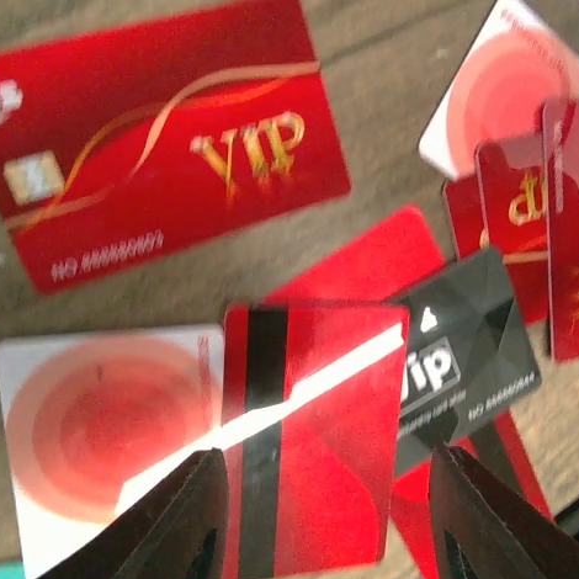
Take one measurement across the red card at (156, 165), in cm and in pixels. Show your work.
Actual size ≈ 5.2 cm
Edge pixels: (115, 31), (181, 246)
Apparent size = √((181 - 115)² + (246 - 31)²) = 225 px
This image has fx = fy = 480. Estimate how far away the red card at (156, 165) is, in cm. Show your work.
Depth = focal length × actual size / apparent size = 480 × 5.2 / 225 = 11.1 cm
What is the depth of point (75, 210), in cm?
11.6
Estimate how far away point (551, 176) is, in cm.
15.2
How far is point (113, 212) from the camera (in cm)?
11.8
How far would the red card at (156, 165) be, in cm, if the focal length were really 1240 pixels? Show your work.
Depth = focal length × actual size / apparent size = 1240 × 5.2 / 225 = 28.7 cm
